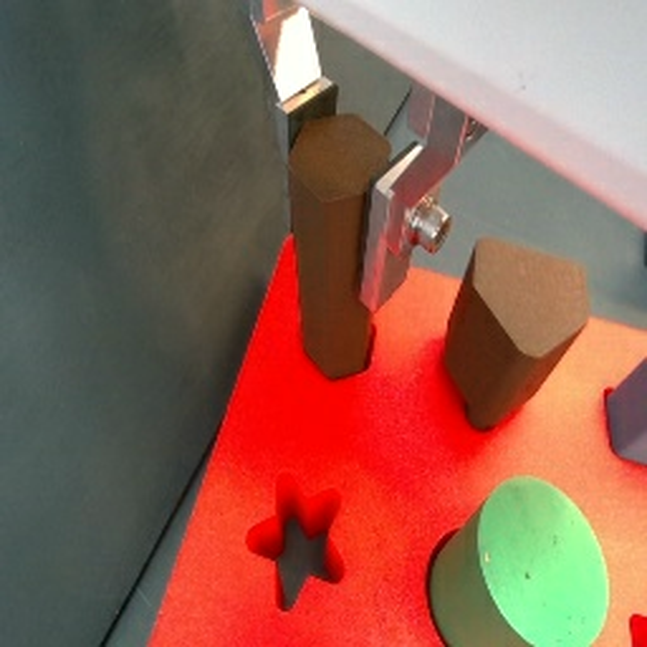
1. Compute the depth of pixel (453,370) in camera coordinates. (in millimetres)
168
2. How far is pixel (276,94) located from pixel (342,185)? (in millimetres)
33
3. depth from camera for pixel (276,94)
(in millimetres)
126
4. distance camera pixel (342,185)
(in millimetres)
117
